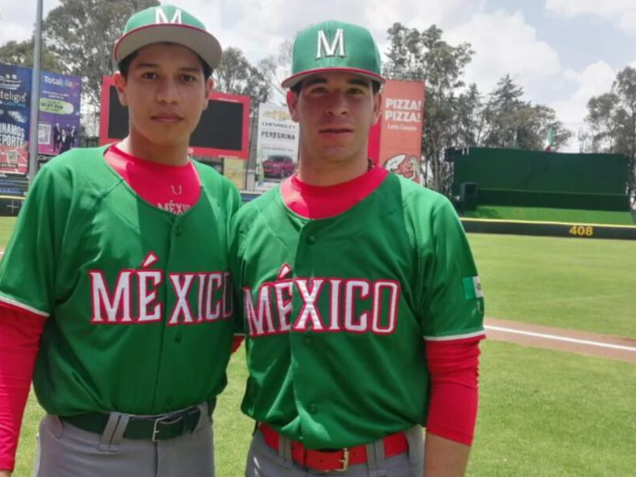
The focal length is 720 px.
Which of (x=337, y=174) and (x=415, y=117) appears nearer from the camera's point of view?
(x=337, y=174)

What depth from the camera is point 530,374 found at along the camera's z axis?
7.06 metres

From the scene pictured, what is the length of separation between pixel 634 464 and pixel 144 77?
13.5 ft

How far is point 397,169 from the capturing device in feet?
147

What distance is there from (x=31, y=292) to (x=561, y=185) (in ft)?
165

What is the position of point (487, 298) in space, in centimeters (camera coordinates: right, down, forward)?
(289, 102, 1230)

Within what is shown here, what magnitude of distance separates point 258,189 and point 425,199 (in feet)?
140

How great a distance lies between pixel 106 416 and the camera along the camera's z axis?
2.18 metres

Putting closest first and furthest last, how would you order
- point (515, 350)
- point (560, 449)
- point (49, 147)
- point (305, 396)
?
point (305, 396)
point (560, 449)
point (515, 350)
point (49, 147)

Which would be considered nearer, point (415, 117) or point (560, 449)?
point (560, 449)

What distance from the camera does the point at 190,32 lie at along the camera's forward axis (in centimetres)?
225

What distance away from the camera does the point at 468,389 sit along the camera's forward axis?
210 cm

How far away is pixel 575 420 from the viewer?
18.4 feet

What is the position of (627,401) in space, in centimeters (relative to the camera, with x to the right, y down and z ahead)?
(267, 141, 625)

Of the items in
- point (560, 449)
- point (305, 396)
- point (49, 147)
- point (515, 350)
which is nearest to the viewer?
point (305, 396)

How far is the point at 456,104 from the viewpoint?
7177cm

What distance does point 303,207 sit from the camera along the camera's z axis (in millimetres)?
2249

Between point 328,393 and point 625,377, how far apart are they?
590cm

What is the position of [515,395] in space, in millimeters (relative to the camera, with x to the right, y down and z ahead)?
(1711, 1365, 6264)

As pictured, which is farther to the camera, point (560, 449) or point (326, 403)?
point (560, 449)

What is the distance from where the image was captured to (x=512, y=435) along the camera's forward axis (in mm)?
5161

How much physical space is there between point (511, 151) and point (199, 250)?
4911 centimetres

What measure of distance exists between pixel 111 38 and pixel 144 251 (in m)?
62.8
